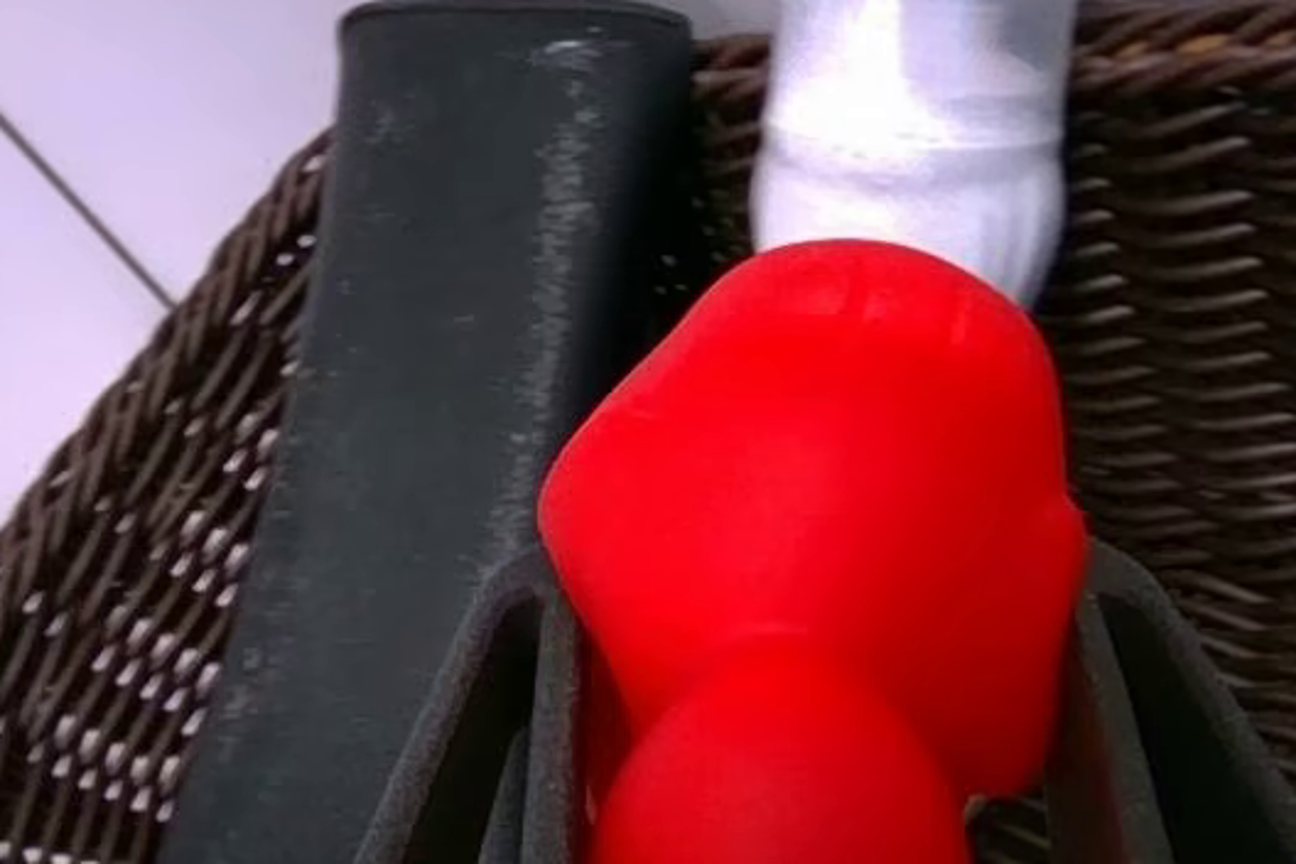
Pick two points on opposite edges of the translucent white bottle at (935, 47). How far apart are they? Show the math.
True size ~ 4.0 cm
Opposite edges: (776, 34), (1069, 58)
Size in the image = sqrt((1069 - 776)**2 + (58 - 34)**2) = 294 px
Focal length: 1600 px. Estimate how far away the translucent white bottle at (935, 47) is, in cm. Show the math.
Depth = focal length * true size / size in the image = 1600 * 4.0 / 294 = 21.8 cm
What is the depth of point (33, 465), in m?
0.540
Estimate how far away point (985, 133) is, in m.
0.206
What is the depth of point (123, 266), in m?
0.546
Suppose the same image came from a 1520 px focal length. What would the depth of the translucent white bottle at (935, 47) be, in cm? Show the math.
Depth = focal length * true size / size in the image = 1520 * 4.0 / 294 = 20.7 cm
